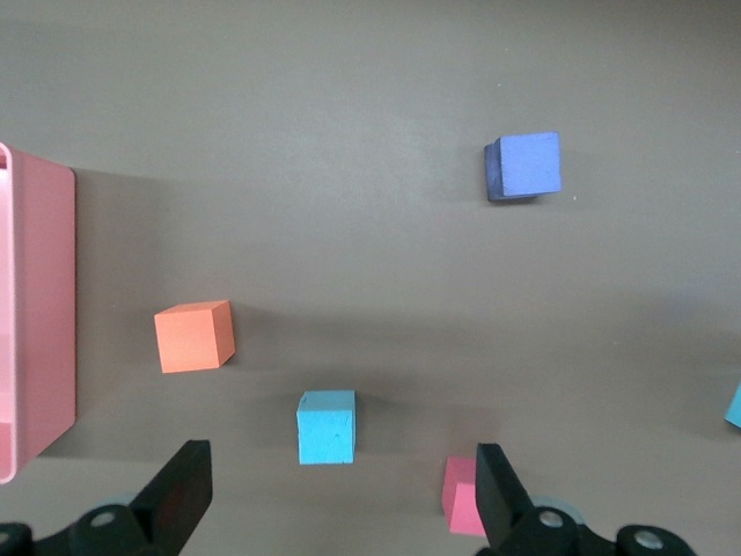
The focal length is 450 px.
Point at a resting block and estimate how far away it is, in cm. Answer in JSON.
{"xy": [459, 487], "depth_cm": 48.5}
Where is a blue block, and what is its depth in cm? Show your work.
Position in the image: (325, 416)
Edge pixels: (325, 390), (325, 463)
Apparent span = 463 - 390 = 73 px
Physical span ~ 8.0 cm
Depth = focal length * physical span / apparent span = 450 * 8.0 / 73 = 49.3 cm
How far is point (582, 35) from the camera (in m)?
0.48
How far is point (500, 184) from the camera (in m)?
0.46
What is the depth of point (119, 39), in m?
0.48
